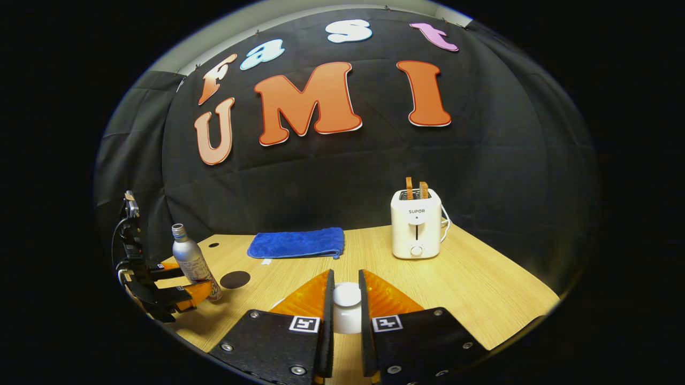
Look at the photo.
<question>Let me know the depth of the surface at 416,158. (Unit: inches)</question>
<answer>19.7 inches</answer>
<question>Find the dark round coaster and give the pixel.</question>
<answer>235,279</answer>
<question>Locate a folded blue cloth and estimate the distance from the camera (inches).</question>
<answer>295,243, 20.8 inches</answer>
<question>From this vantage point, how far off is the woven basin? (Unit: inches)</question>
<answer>no woven basin in this image</answer>
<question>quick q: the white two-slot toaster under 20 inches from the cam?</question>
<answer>yes</answer>
